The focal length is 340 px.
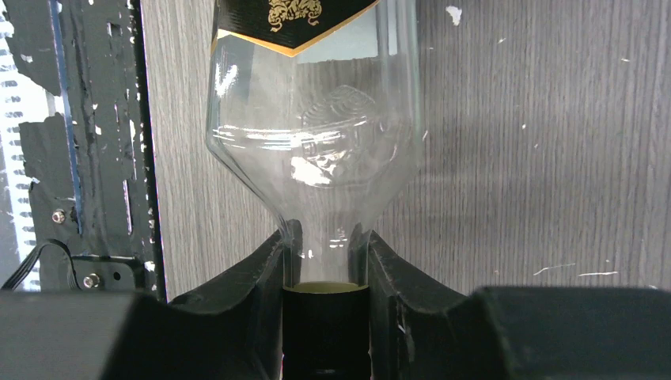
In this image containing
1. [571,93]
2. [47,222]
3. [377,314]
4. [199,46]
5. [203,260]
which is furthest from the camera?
[47,222]

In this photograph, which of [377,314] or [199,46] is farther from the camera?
[199,46]

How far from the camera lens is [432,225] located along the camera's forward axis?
0.634 ft

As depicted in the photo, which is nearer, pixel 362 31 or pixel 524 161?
pixel 362 31

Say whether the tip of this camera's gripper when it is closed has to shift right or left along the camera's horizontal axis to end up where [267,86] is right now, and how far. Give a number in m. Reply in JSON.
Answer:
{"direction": "left", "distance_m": 0.018}

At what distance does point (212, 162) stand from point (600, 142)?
0.710ft

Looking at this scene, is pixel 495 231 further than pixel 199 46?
No

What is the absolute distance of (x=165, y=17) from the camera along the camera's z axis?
214mm

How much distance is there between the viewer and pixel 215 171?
0.724 ft

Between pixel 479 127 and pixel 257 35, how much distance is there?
0.412ft

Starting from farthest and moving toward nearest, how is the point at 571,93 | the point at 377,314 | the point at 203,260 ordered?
the point at 203,260 → the point at 571,93 → the point at 377,314

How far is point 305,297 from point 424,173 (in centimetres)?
11.0

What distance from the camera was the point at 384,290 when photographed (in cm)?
8.6

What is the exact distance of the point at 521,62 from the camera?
17.1 centimetres

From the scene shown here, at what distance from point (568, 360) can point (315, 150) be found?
0.307 feet

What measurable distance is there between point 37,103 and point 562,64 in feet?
1.096

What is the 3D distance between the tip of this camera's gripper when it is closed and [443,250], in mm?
81

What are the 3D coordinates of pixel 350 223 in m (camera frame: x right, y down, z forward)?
(0.007, 0.010, 0.122)

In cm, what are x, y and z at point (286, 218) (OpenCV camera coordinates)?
(-1.6, 0.8, 12.1)

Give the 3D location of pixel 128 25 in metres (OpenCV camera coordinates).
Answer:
(-0.132, -0.110, 0.220)

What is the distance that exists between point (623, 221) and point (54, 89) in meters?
0.359

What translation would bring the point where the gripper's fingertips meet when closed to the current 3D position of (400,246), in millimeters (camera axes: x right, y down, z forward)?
(43, 12, 50)

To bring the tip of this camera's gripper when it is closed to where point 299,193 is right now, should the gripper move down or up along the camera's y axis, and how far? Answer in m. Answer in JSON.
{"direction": "up", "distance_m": 0.018}

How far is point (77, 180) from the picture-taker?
24.6 centimetres

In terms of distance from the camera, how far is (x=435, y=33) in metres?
0.179

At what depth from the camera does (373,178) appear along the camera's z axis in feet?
0.389

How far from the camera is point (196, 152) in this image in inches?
8.74
